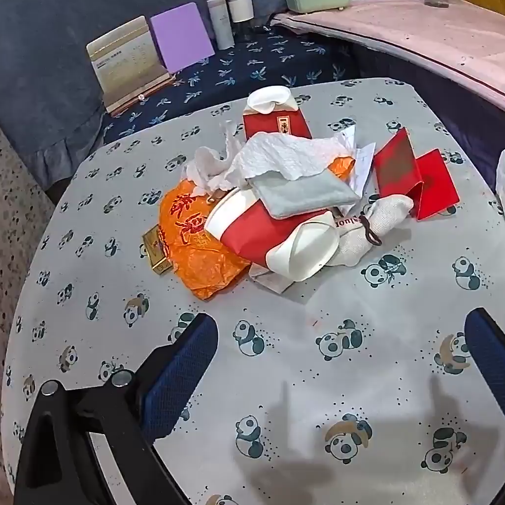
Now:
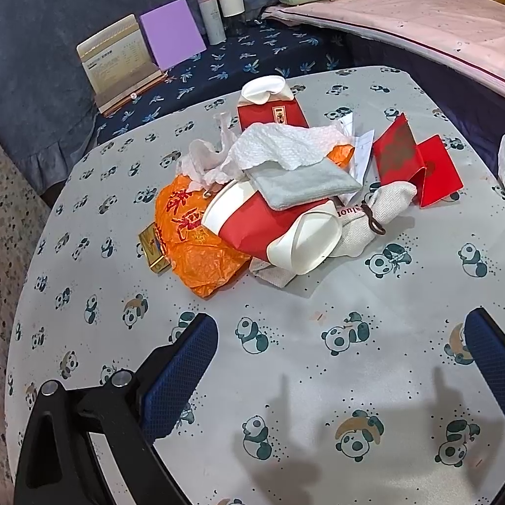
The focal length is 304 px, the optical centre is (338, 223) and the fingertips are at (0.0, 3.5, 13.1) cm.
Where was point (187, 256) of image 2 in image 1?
[189, 259]
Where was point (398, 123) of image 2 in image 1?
[399, 137]
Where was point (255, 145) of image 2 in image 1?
[258, 154]
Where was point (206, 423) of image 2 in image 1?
[202, 421]
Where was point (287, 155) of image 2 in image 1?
[290, 166]
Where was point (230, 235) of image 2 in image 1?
[231, 241]
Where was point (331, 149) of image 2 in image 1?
[332, 160]
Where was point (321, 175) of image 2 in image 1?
[321, 186]
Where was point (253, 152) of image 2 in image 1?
[257, 162]
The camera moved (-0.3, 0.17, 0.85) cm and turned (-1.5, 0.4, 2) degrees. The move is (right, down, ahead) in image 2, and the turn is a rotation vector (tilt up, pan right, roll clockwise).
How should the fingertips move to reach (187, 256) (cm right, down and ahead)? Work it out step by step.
In image 1: (189, 259)
Lens distortion: too large to triangulate
Estimated depth ≈ 24.0 cm
Right of the camera ≈ -13.1 cm
Down from the camera ≈ 2.8 cm
From the fingertips = (right, down, depth) - fingertips = (-13.1, 2.8, 24.0) - (0.0, 3.5, 13.1) = (-13.1, -0.7, 10.9) cm
Between the fingers? no
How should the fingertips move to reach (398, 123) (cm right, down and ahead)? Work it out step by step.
In image 1: (399, 137)
Lens distortion: small
With the camera's turn undone = (399, 137) rotated by (1.5, -0.4, -2) degrees = (394, 126)
Disparity in x = 394 - 398 = -4 px, too small to triangulate
Estimated depth ≈ 29.6 cm
Right of the camera ≈ 6.2 cm
Down from the camera ≈ -10.3 cm
From the fingertips = (right, down, depth) - fingertips = (6.2, -10.3, 29.6) - (0.0, 3.5, 13.1) = (6.2, -13.8, 16.5) cm
Between the fingers? no
